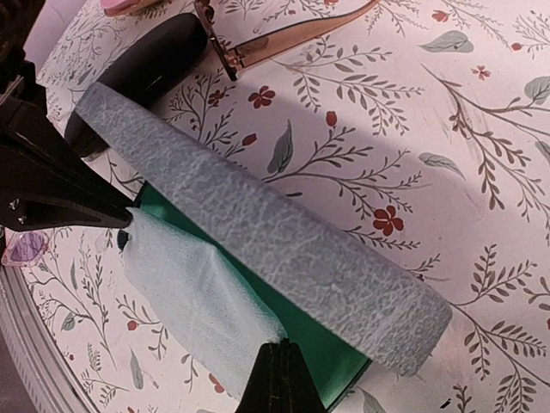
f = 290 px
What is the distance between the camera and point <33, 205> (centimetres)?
Around 12.5 centimetres.
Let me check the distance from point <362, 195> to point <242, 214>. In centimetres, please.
About 8.9 centimetres, straight-line.
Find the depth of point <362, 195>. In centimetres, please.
13.7 centimetres or so.
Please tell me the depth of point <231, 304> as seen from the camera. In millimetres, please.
Its depth is about 121 millimetres.
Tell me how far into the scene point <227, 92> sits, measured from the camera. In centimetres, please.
Point <227, 92> sits about 18.5 centimetres away.
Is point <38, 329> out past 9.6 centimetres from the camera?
Yes
